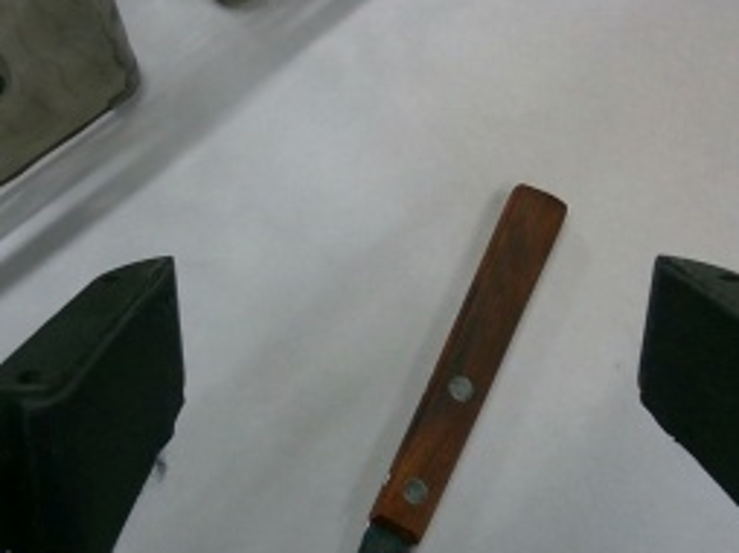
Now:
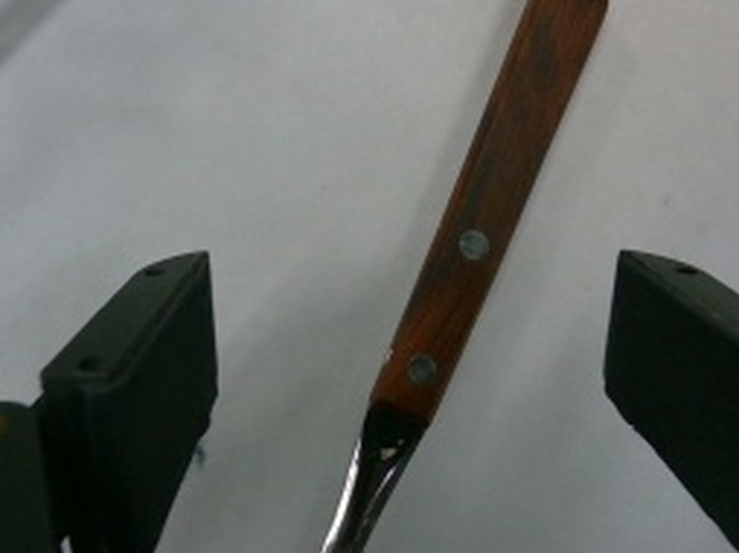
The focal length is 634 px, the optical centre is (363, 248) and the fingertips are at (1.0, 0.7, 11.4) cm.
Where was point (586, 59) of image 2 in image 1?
[550, 250]
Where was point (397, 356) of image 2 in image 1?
[394, 478]
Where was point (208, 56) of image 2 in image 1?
[258, 227]
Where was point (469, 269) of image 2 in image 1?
[457, 407]
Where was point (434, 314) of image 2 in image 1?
[427, 444]
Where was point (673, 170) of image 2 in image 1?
[622, 340]
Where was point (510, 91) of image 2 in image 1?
[492, 270]
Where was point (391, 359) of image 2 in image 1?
[389, 481]
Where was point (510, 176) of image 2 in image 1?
[491, 336]
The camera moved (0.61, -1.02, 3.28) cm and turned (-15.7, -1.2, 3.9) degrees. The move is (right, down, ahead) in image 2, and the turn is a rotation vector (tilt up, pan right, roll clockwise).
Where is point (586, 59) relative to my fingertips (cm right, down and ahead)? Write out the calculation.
Same point in image 1: (550, 250)
Lens distortion: small
Without the rotation = (550, 250) rotated by (15.7, 1.2, -3.9) degrees = (566, 57)
Shift in x = 566 - 586 = -20 px
Pixels from centre = 566 - 363 = 203 px
Depth = (focal length * move right - pixels from centre * move ahead) / shift = (634 * 0.61 - 203 * 3.28) / (-20) = (386.74 - 665.84) / (-20) = -279.1 / (-20) = 14.0 cm
Right of the camera = (x - centre x) * depth / focal length = (586 - 363) * 14.0 / 634 = 4.9 cm
Down from the camera = (y - centre y) * depth / focal length = (59 - 248) * 14.0 / 634 = -4.2 cm
From the fingertips = (right, down, depth) - fingertips = (4.9, -4.2, 14.0) - (1.0, 0.7, 11.4) = (3.9, -4.9, 2.6) cm
If I closed now, would that point be between the fingertips? no
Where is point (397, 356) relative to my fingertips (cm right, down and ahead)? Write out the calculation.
Same point in image 1: (394, 478)
Lens distortion: small
Without the rotation = (394, 478) rotated by (15.7, 1.2, -3.9) degrees = (414, 292)
Shift in y = 292 - 356 = -64 px
Pixels from centre = 292 - 248 = 44 px
Depth = (focal length * move down - pixels from centre * move ahead) / shift = (634 * (-1.02) - 44 * 3.28) / (-64) = (-646.68 - 144.32) / (-64) = -791 / (-64) = 12.4 cm
Right of the camera = (x - centre x) * depth / focal length = (397 - 363) * 12.4 / 634 = 0.7 cm
Down from the camera = (y - centre y) * depth / focal length = (356 - 248) * 12.4 / 634 = 2.1 cm
From the fingertips = (right, down, depth) - fingertips = (0.7, 2.1, 12.4) - (1.0, 0.7, 11.4) = (-0.3, 1.4, 1.0) cm
If I closed now, would that point be between the fingertips? maybe
